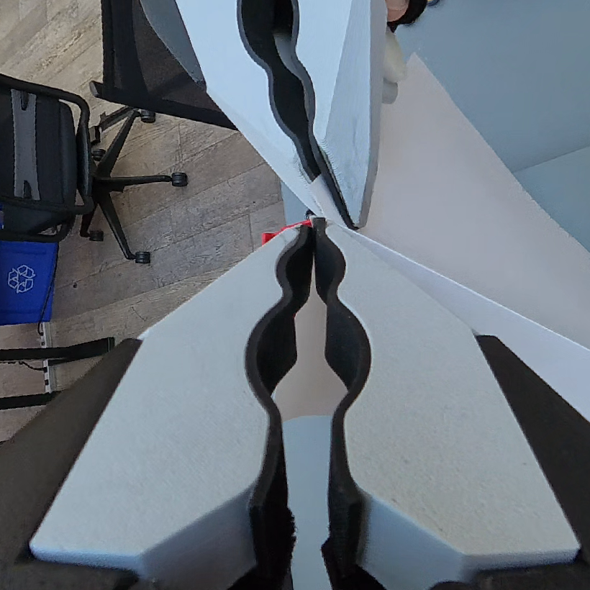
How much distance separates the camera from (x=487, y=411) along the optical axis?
81mm

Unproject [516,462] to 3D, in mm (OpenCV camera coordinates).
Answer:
(29, 21, 74)

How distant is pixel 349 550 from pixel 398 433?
1.8cm

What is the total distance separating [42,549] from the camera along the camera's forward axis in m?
0.067

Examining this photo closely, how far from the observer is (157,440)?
0.079 metres

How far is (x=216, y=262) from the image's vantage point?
2300mm

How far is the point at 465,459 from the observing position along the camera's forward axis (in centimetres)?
7.5

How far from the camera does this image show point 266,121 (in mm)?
168

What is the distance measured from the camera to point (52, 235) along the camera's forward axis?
7.337 ft

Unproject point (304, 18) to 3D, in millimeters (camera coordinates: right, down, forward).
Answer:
(3, -78, 161)

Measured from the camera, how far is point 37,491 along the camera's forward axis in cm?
7.3

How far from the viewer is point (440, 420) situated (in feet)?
0.263

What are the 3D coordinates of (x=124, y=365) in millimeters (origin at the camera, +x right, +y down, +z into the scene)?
(-27, 11, 93)
